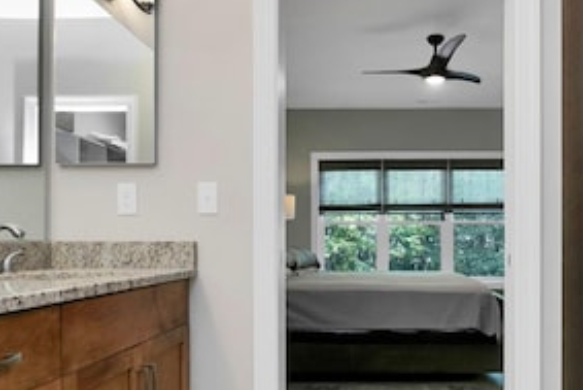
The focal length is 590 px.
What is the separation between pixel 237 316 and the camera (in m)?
2.18

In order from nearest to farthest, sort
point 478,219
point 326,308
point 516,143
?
point 516,143 < point 326,308 < point 478,219

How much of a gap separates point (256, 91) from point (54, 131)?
77 centimetres

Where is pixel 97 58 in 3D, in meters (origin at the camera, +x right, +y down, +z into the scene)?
(-0.69, -0.49, 2.30)

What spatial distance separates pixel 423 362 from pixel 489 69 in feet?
10.8

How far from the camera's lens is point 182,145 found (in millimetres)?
2262

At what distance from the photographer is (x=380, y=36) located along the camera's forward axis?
4897mm

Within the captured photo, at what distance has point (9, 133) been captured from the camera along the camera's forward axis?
216 cm

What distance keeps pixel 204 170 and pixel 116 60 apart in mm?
510

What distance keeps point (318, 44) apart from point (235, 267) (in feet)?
11.1

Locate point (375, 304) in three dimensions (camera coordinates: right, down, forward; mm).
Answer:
(584, 744, 3871)

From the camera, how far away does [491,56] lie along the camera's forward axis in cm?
537

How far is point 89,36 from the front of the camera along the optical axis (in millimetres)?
2319

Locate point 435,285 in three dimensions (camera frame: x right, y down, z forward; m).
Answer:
(1.02, 0.64, 3.96)

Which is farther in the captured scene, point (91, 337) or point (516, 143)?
point (516, 143)

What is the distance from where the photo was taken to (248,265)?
219 cm

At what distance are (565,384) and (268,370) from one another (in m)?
1.07

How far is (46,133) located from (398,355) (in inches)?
98.8

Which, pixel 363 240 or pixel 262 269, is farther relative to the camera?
pixel 363 240

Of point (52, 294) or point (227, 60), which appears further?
point (227, 60)

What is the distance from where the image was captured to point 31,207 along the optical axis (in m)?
2.22

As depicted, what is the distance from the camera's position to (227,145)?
2.24m

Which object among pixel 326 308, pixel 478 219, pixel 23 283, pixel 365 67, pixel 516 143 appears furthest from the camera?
pixel 478 219
